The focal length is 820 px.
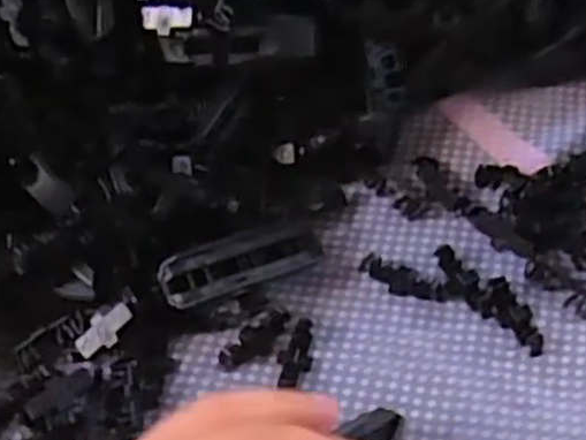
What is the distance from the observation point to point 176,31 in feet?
1.137

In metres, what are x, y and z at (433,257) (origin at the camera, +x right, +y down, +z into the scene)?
(0.059, 0.016, 0.356)

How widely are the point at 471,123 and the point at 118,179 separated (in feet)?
0.559

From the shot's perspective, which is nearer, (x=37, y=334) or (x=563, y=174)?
(x=37, y=334)

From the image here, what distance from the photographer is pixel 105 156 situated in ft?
1.124

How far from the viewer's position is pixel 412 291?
0.346 meters

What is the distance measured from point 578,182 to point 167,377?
194mm

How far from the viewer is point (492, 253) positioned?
14.08 inches

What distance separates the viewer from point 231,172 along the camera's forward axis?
0.367 meters

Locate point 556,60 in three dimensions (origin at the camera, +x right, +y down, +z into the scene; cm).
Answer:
(12.6, -7.6, 41.1)

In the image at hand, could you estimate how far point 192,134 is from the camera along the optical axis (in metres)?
0.352

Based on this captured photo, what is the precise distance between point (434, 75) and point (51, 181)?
180mm

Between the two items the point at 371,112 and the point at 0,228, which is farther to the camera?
the point at 371,112

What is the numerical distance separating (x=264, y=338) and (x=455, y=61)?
159mm

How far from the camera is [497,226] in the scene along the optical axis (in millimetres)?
358

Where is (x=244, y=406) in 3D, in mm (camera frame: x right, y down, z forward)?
(-15, 57, 248)

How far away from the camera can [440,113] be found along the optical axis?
0.404 metres

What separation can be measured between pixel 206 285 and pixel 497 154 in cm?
15.5

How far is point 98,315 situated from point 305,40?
0.461ft

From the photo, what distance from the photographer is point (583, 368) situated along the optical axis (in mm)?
327
